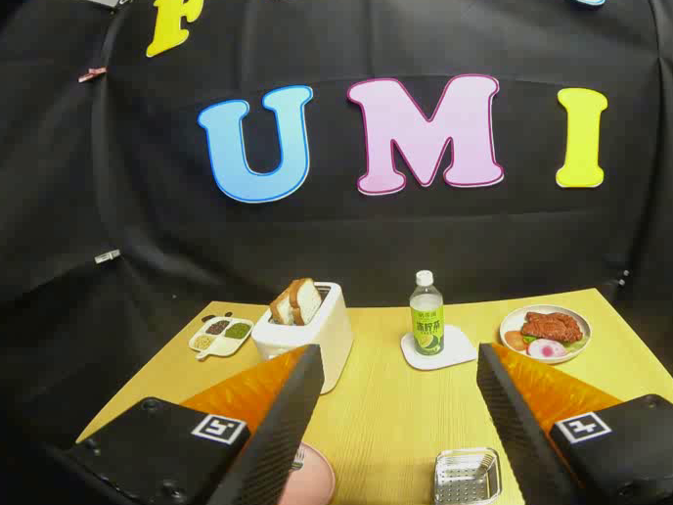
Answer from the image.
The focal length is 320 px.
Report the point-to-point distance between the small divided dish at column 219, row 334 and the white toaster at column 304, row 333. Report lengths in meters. 0.403
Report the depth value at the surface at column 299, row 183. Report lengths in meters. 0.794
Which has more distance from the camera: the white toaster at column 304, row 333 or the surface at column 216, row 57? surface at column 216, row 57
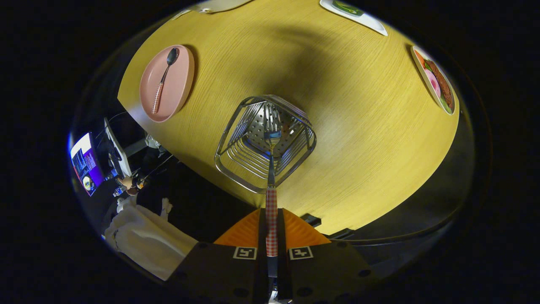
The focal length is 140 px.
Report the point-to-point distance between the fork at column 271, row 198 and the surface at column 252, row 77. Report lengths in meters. 0.191
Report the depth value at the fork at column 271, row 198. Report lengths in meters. 0.135
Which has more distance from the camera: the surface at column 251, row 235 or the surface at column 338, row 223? surface at column 338, row 223
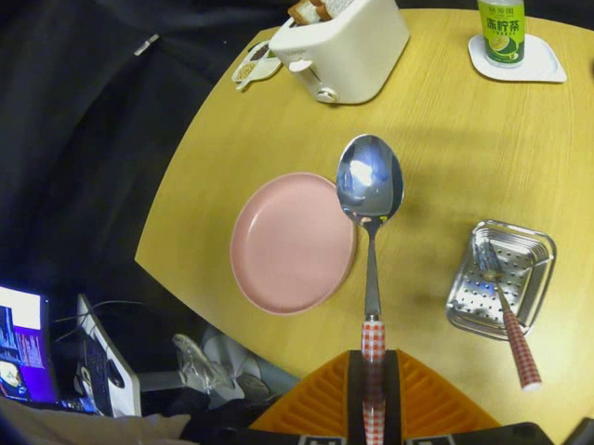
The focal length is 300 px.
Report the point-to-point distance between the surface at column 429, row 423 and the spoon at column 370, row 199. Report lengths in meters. 0.123
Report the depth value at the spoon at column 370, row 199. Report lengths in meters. 0.156
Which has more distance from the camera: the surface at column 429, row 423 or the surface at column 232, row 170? surface at column 232, row 170
